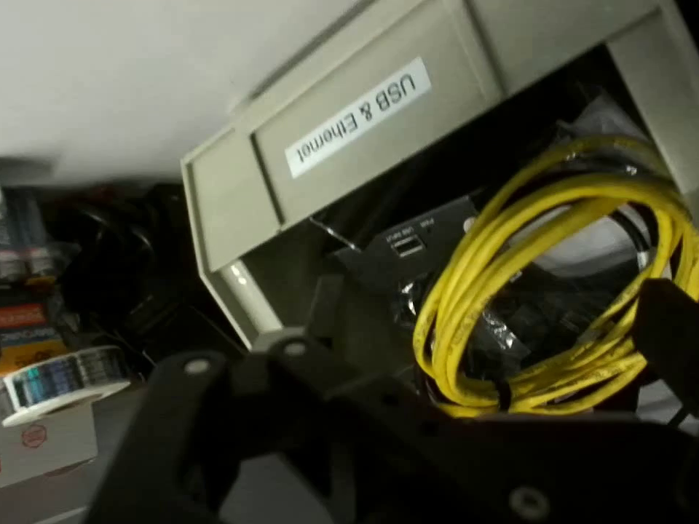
Input: Estimate the camera's range to the label near (357, 118). [meters]
Output: Approximately 0.199m.
Input: The point at (302, 91) to the point at (179, 179), how far? [meters]
Output: Approximately 0.177m.
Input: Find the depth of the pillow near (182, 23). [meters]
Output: No pillow in view.
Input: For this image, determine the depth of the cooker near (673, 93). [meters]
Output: No cooker in view.
Input: How far is the storage box near (231, 197) from where the picture was taken? [meters]
Output: Approximately 0.239m.
Input: Tell me the distance from the viewpoint to the point at (456, 315). [meters]
Output: Approximately 0.206m.
